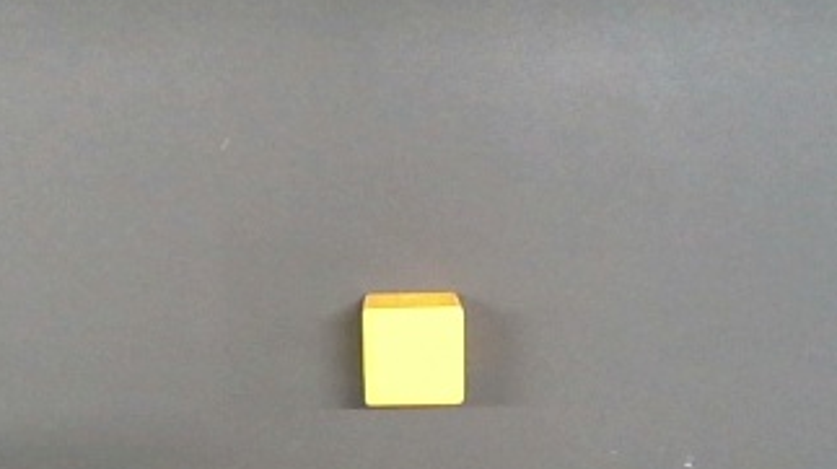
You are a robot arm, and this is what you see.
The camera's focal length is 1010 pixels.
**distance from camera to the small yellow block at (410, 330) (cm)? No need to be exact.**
50 cm

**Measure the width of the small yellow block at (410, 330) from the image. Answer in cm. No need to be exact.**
5 cm

